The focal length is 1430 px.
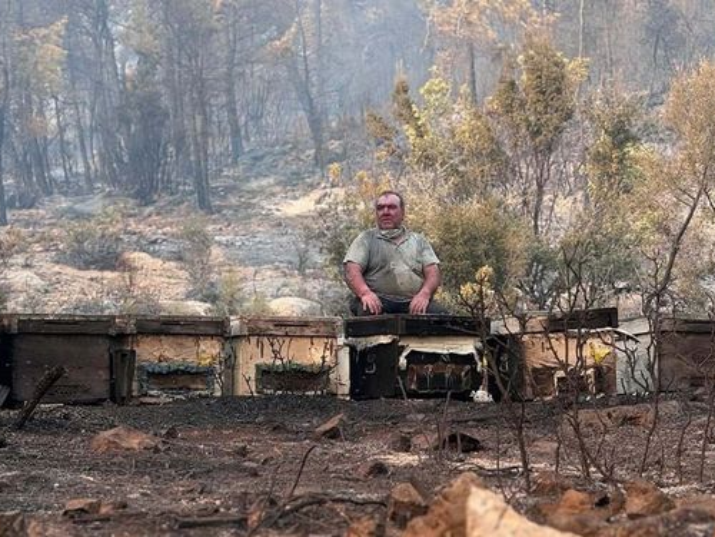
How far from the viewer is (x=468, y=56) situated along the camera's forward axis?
194ft

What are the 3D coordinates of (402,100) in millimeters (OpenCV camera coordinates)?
(1138, -4228, 36150)

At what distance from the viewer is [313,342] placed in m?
11.4

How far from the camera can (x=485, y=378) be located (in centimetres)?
1108

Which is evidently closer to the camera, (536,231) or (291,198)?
(536,231)

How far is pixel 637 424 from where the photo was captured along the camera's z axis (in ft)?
29.1

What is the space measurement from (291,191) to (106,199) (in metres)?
7.38

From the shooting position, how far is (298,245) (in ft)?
156

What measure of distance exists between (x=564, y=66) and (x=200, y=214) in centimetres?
2378

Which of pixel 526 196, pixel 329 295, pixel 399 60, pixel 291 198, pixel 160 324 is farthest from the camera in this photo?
pixel 399 60

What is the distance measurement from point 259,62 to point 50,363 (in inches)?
2216

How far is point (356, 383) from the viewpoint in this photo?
11188mm

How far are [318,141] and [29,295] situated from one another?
21.4 meters

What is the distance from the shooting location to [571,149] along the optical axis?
3790 centimetres

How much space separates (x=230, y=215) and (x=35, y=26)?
18.5 m

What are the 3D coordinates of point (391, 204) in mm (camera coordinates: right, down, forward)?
(292, -559, 12436)

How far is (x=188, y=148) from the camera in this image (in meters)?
59.1

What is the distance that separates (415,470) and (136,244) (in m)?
42.0

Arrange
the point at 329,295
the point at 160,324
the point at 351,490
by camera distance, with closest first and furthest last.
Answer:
the point at 351,490, the point at 160,324, the point at 329,295

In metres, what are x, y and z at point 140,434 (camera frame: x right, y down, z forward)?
(-1.17, 0.89, 7.72)

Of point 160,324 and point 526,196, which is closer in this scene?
point 160,324

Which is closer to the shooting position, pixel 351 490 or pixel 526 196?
pixel 351 490

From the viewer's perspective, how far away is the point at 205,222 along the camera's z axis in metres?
52.3
